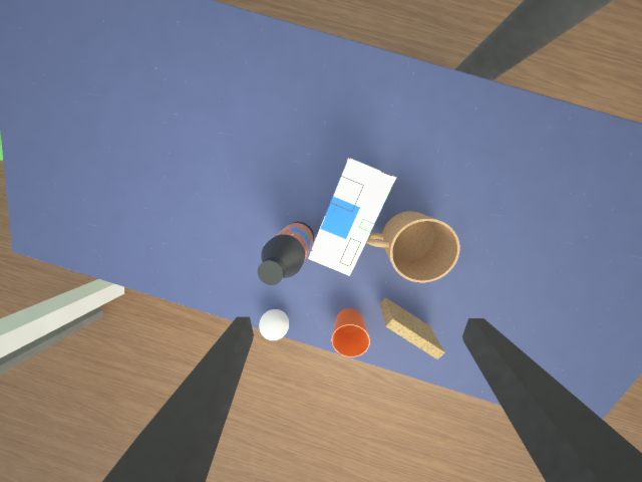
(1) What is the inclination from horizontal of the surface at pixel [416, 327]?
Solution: Approximately 89°
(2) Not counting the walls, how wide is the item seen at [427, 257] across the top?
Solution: Approximately 0.088 meters
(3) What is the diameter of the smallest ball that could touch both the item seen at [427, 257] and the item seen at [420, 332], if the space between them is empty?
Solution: Approximately 0.076 meters
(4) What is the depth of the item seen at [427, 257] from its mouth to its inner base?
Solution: Approximately 0.082 meters
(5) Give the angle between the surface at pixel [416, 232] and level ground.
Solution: Approximately 0°
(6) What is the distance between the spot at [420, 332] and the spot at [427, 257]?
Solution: Approximately 0.128 meters
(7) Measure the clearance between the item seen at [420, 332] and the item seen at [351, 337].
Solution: Approximately 0.036 meters
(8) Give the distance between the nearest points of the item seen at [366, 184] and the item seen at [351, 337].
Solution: Approximately 0.110 meters
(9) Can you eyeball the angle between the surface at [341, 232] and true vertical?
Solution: Approximately 90°
